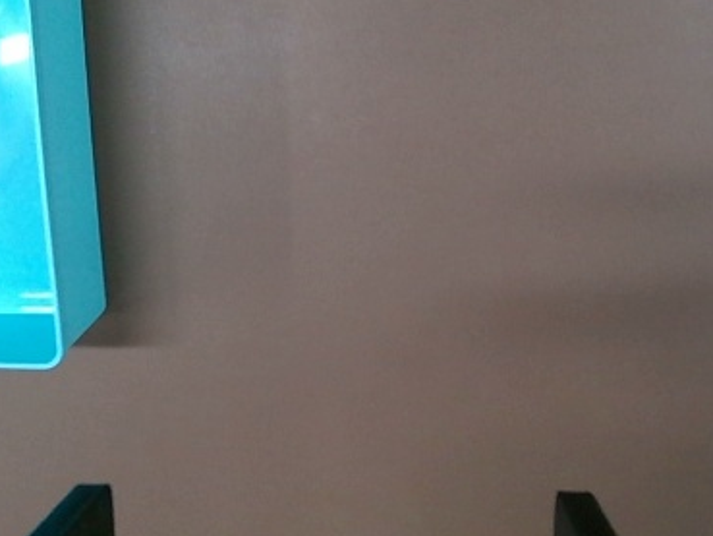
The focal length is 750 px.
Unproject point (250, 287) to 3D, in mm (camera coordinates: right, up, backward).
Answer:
(-86, -15, -613)

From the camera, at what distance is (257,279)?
611 millimetres

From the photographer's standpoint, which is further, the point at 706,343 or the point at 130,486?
the point at 130,486

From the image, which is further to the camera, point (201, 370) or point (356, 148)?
point (201, 370)

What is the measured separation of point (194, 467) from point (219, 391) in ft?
0.244

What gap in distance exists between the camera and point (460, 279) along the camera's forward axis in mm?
598

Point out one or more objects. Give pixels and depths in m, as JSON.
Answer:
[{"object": "bin", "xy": [62, 126], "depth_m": 0.536}]

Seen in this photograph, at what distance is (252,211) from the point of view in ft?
1.965

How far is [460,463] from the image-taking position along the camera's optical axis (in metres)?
0.633

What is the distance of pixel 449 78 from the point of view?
0.563 meters

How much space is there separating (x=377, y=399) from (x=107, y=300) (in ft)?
0.781

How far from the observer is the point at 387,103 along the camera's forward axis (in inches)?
22.47

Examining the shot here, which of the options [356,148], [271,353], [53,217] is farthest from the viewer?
[271,353]

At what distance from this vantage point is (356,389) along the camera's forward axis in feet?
2.054

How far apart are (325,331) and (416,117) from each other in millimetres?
188

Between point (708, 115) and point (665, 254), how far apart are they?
0.363ft

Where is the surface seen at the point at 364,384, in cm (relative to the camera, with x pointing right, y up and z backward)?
(0.7, -9.6, -62.4)

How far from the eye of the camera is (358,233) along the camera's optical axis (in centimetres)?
59.6
